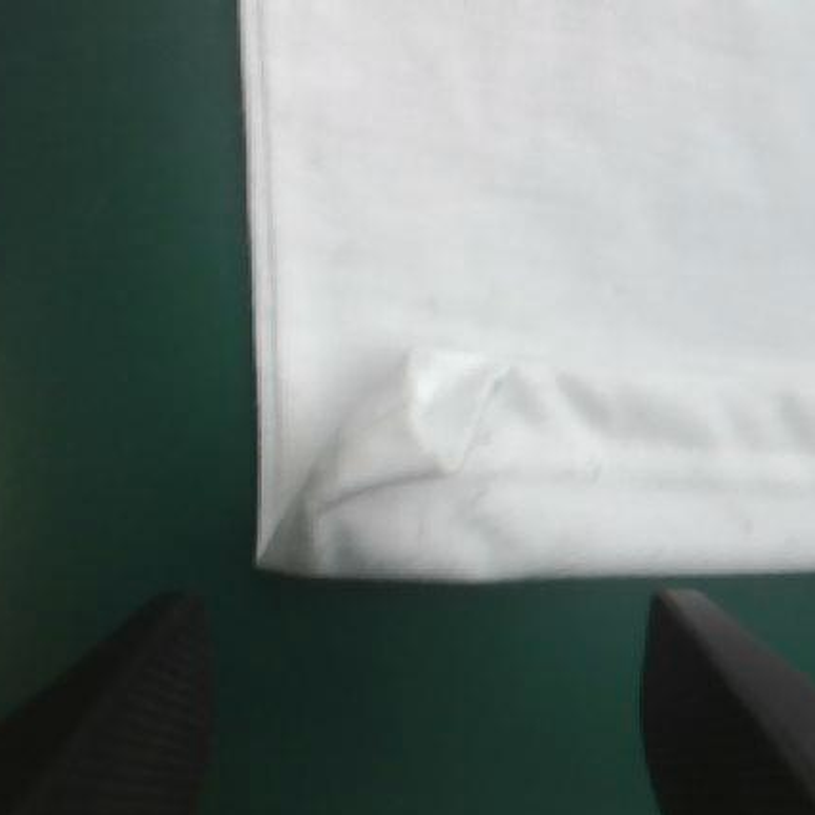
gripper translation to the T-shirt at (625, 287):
3.5 cm right, 3.3 cm up, 6.4 cm forward
